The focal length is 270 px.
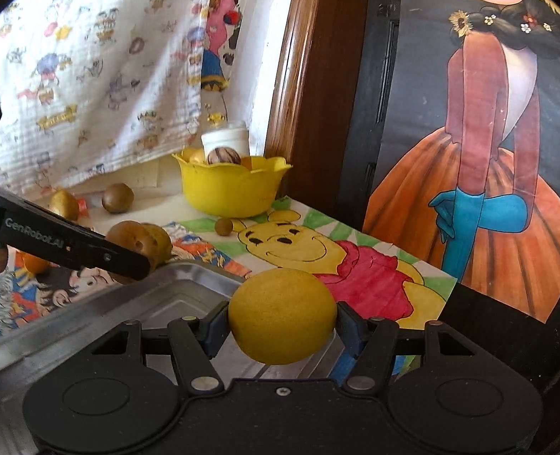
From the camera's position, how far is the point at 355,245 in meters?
0.41

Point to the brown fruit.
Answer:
(129, 239)

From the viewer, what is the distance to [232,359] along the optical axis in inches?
6.81

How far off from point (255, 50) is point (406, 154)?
0.44m

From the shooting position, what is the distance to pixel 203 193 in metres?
0.41

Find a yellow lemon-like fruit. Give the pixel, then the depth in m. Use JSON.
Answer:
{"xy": [282, 325], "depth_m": 0.104}

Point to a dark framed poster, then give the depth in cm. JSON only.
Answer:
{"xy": [476, 140], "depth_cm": 45.5}

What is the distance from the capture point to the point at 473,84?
42.4 centimetres

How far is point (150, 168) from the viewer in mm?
468

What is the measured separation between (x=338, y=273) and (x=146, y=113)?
0.41 metres

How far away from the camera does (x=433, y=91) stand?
1.625 ft

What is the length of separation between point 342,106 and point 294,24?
0.25 metres

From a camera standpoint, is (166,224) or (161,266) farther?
(166,224)

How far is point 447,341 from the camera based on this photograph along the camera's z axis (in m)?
0.07

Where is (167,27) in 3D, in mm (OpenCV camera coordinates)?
(-208, -376, 358)

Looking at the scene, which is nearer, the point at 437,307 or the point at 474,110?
the point at 437,307

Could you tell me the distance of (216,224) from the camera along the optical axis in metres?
0.39

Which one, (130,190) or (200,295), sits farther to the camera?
(130,190)

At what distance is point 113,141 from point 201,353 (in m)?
0.45

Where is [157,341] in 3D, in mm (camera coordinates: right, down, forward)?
(-43, 39, 80)
